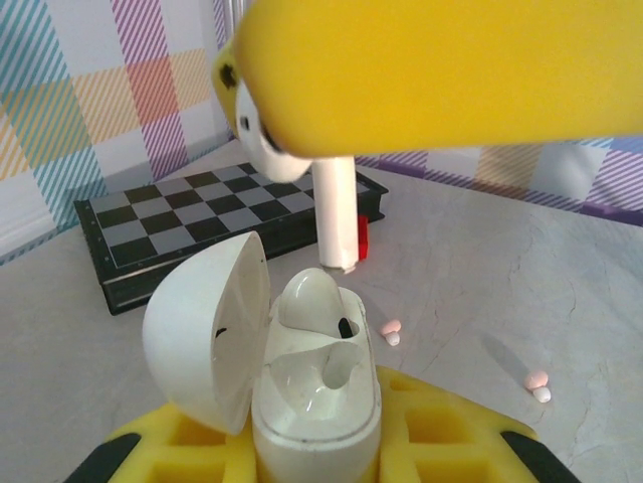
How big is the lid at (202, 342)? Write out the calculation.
Physical size ≈ 2.8 cm
Edges: (190, 417), (219, 243)
Size in the image = √((219 - 190)² + (417 - 243)²) = 176 px
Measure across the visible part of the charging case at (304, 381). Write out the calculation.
Physical size ≈ 4.0 cm
Edges: (169, 274), (379, 440)
Size in the image = √((379 - 169)² + (440 - 274)²) = 268 px
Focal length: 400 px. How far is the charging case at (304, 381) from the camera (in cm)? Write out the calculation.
Distance = focal length · physical size / size in the image = 400 · 4.0 / 268 = 6.0 cm
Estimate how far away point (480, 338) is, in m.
0.373
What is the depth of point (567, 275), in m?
0.456
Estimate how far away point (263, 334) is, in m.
0.075
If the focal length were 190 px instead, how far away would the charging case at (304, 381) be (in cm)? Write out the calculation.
Distance = focal length · physical size / size in the image = 190 · 4.0 / 268 = 2.8 cm
